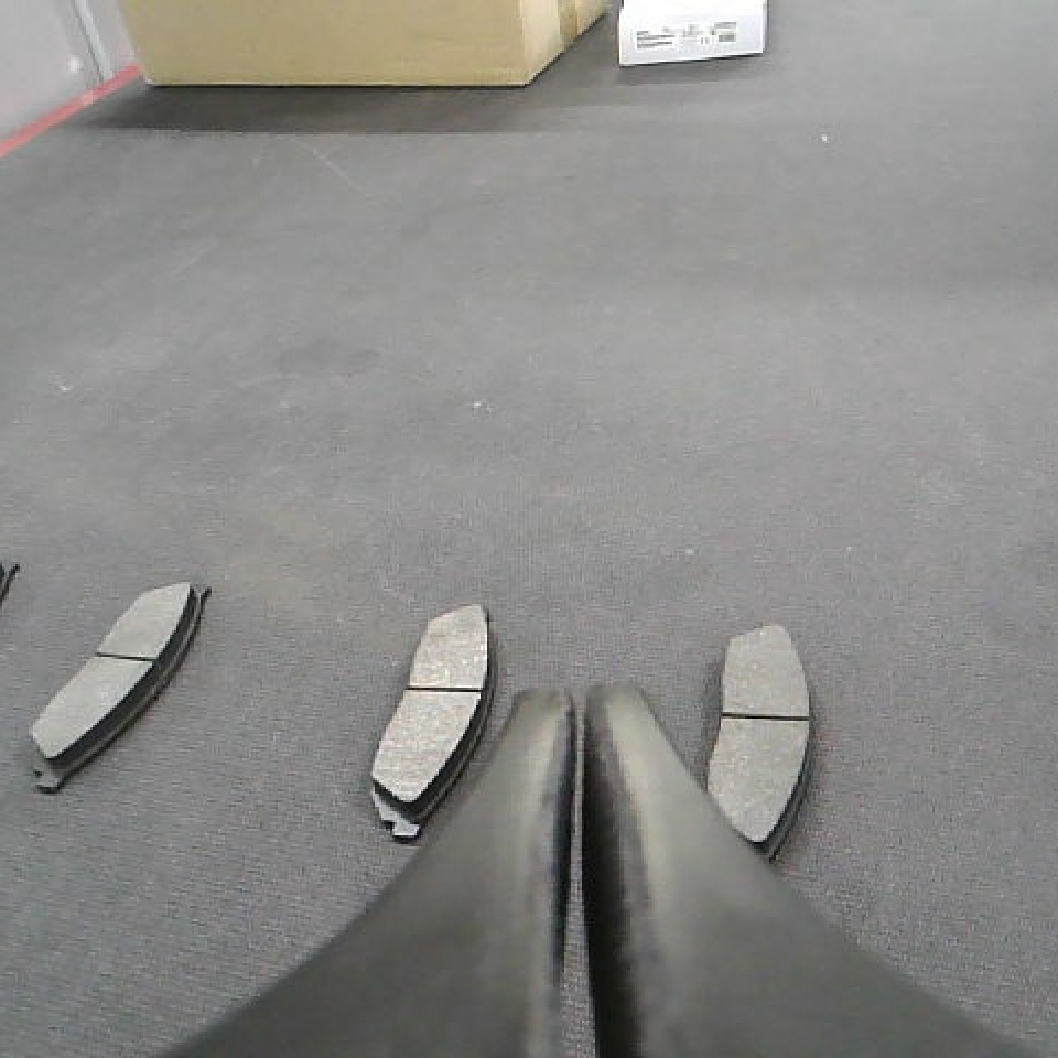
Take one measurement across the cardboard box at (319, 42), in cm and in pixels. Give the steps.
Physical size ≈ 46.0 cm
Edge pixels: (135, 42), (569, 42)
Size in pixels = 569 − 135 = 434 px
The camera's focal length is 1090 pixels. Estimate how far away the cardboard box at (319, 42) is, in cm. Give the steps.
Depth = focal length × physical size / size in pixels = 1090 × 46.0 / 434 = 115.5 cm
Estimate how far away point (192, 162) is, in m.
1.00
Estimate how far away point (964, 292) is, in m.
0.66
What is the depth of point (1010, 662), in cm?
43.2
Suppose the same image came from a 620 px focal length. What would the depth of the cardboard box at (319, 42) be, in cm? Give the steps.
Depth = focal length × physical size / size in pixels = 620 × 46.0 / 434 = 65.7 cm
